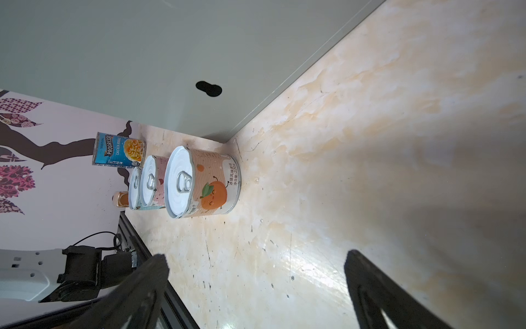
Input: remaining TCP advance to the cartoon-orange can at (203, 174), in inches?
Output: 3.9 in more.
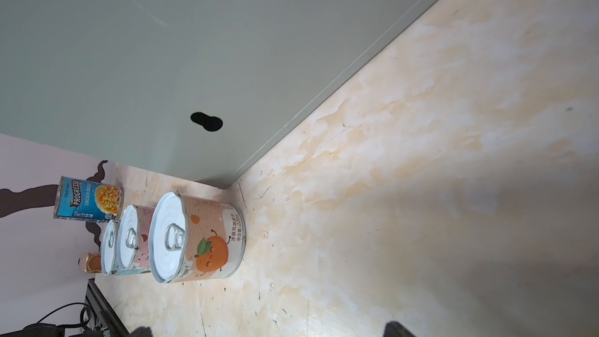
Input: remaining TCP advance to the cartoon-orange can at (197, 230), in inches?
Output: 4.0 in more.
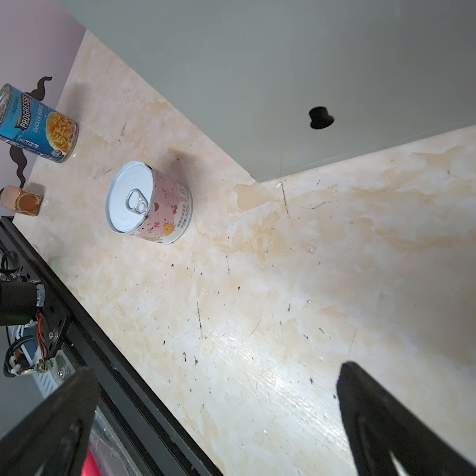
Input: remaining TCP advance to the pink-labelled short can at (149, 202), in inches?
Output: 7.1 in more.
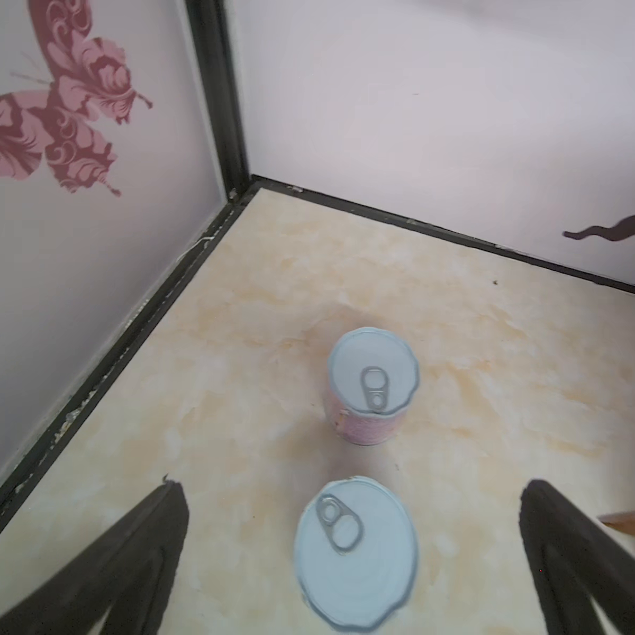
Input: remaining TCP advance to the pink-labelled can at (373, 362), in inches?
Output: 6.8 in more.
